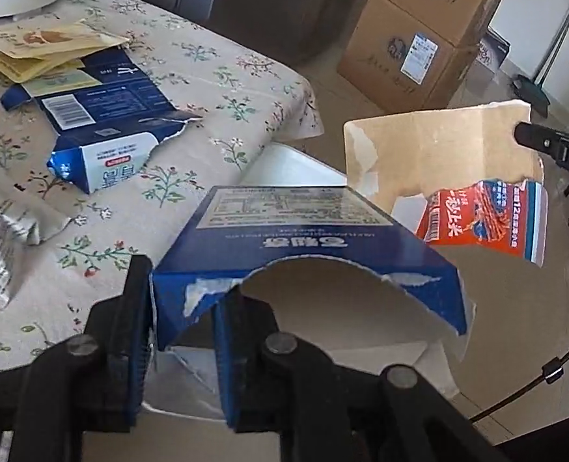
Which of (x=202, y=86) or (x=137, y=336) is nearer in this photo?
(x=137, y=336)

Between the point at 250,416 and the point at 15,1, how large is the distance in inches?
18.94

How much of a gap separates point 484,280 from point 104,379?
3.239ft

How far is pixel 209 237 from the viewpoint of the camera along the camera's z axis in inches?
5.07

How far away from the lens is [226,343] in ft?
0.29

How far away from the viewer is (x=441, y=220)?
1.122ft

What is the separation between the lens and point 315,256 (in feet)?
0.38

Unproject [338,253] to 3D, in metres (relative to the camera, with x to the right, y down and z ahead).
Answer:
(0.016, 0.007, 0.117)

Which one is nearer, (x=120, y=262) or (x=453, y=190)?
(x=120, y=262)

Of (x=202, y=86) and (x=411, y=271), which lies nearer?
(x=411, y=271)

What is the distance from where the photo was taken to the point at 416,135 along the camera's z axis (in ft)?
1.10

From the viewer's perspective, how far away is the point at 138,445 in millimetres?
431

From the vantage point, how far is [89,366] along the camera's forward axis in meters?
0.07

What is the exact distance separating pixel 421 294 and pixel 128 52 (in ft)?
1.29

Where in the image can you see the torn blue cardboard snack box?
(305, 260)

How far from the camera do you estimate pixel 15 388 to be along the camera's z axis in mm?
63

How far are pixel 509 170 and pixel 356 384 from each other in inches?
11.64

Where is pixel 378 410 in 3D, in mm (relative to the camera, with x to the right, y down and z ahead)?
(21, 37, 75)
